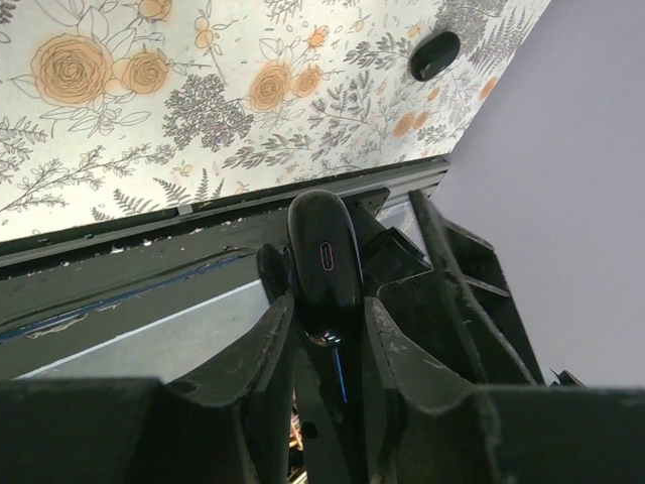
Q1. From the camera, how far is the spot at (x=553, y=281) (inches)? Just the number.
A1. 29.1

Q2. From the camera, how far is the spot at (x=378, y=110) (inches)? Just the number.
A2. 19.2

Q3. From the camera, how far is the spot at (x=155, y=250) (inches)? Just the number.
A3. 15.0

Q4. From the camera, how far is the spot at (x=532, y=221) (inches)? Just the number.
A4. 28.9

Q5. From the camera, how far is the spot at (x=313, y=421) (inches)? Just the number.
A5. 7.1

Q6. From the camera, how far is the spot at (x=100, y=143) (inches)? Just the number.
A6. 10.8

